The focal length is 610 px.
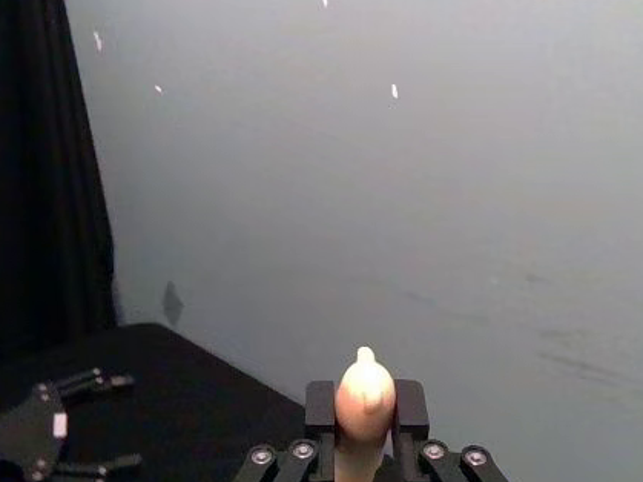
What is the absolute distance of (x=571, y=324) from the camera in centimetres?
43.5

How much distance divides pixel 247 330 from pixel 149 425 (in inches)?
6.39

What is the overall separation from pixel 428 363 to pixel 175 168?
0.464 metres

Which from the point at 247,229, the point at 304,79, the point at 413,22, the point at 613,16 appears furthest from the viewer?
the point at 247,229

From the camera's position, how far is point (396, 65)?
499mm

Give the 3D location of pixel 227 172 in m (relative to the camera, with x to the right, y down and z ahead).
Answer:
(-0.114, -0.084, 0.737)

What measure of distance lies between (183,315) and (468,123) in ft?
1.953

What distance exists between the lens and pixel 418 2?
46.8 cm

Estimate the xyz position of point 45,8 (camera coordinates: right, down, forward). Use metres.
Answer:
(-0.451, -0.380, 0.972)

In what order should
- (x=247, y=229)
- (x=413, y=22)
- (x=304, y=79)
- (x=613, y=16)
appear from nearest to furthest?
(x=613, y=16), (x=413, y=22), (x=304, y=79), (x=247, y=229)

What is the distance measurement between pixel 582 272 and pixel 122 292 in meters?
0.863

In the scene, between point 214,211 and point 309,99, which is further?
point 214,211

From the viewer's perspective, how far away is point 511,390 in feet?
1.602

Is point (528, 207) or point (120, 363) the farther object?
point (120, 363)

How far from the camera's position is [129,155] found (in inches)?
37.04

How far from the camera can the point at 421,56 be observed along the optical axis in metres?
0.479

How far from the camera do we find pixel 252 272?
745 mm

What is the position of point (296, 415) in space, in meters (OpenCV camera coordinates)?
(-0.027, 0.196, 0.694)

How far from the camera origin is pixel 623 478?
0.431m

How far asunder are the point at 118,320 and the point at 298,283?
578 mm

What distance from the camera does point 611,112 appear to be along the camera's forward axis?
377 millimetres

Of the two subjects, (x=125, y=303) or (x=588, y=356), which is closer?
(x=588, y=356)

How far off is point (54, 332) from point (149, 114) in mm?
475
